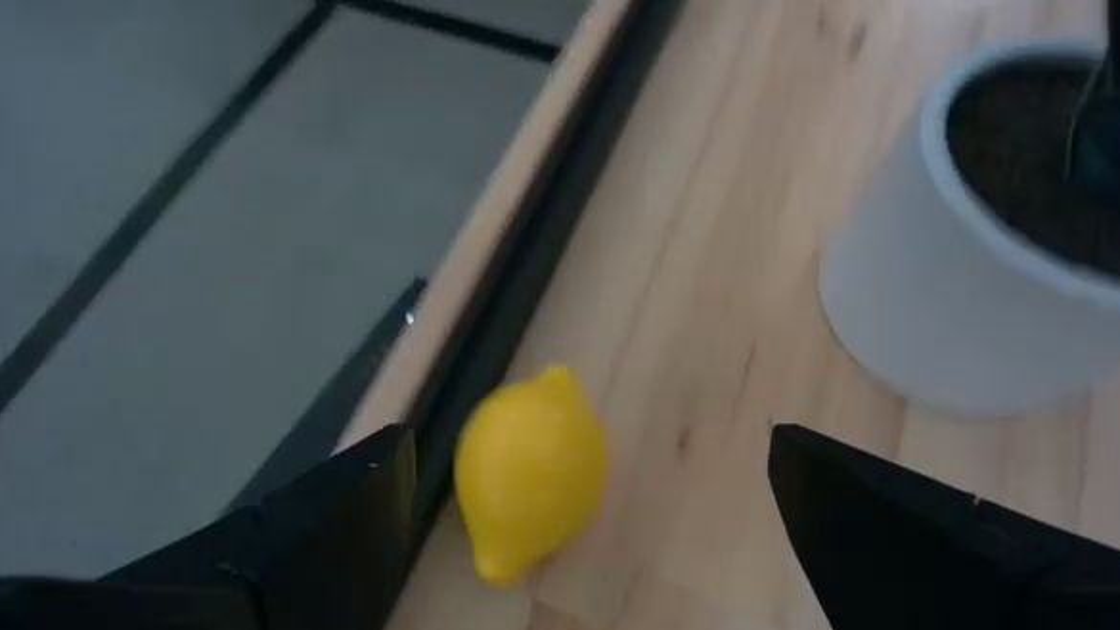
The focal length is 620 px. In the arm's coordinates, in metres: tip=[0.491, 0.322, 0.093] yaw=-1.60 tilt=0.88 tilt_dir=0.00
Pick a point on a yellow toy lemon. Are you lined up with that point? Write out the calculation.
Yellow toy lemon: at (531, 470)
Spot straight below the gripper: (587, 567)
Error right in the image ≈ -0.016 m
Error up in the image ≈ 0.020 m
Image right, in the arm's axes = (cos(yaw), sin(yaw)) = (cos(-1.60), sin(-1.60)) = (-0.029, -1.000)
Image up, in the arm's axes = (-sin(yaw), cos(yaw)) = (1.000, -0.029)
Move = error right · image right + error up · image up = -0.016 · (-0.029, -1.000) + 0.020 · (1.000, -0.029) = (0.020, 0.015) m
Goal = tip + move = (0.491, 0.322) + (0.020, 0.015) = (0.511, 0.337) m
Distance to move = √(0.020² + 0.015²) = 0.025 m
Lined up (within 0.02 m)? 0.025 ≥ 0.02, so no
